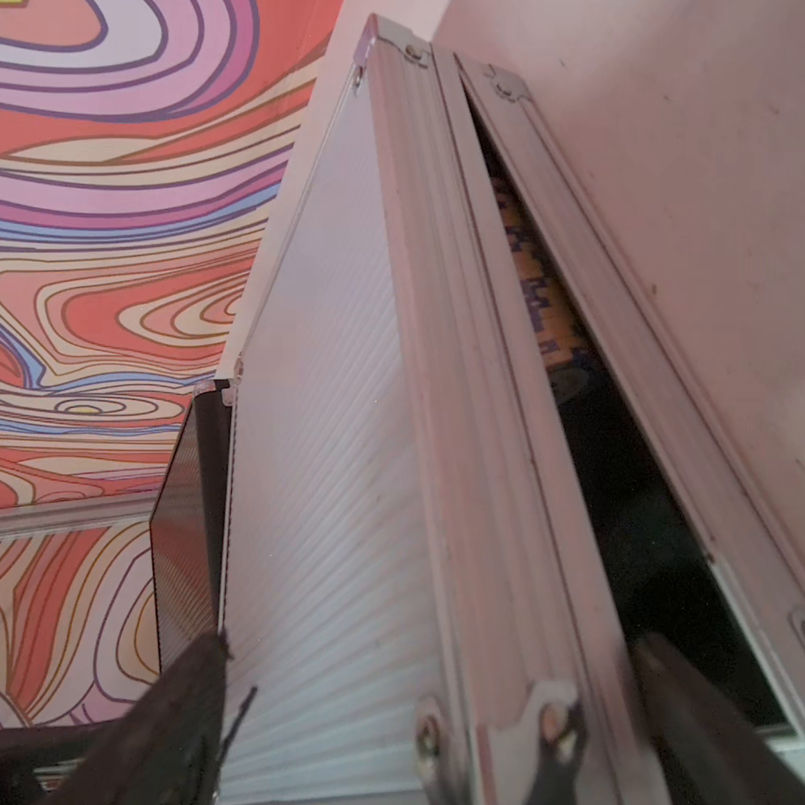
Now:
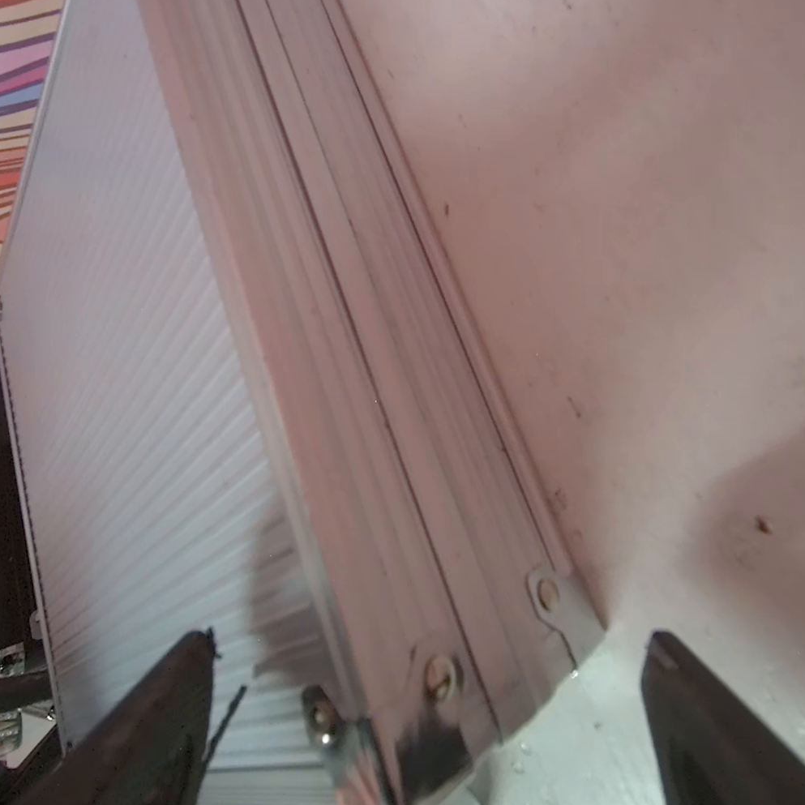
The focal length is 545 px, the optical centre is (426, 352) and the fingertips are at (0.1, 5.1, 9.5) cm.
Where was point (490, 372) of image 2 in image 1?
[723, 430]
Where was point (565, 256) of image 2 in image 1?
[785, 328]
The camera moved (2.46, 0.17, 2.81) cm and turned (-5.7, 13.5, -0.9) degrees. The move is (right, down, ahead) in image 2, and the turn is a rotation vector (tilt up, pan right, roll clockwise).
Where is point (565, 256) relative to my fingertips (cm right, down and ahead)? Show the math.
Same point in image 1: (785, 328)
Lens distortion: small
With the camera's turn undone = (785, 328) rotated by (5.7, -13.5, 0.9) degrees = (626, 283)
Parallax in x = 626 - 565 = 61 px
Pixels from centre = 626 - 426 = 200 px
Depth = (focal length * move right - pixels from centre * move ahead) / parallax = (545 * 2.46 - 200 * 2.81) / 61 = (1340.7 - 562) / 61 = 778.7 / 61 = 12.8 cm
Right of the camera ~ 3.3 cm
Down from the camera ~ -2.1 cm
Offset = (right, down, depth) - fingertips = (3.3, -2.1, 12.8) - (0.1, 5.1, 9.5) = (3.2, -7.2, 3.3) cm
Between the fingers? no
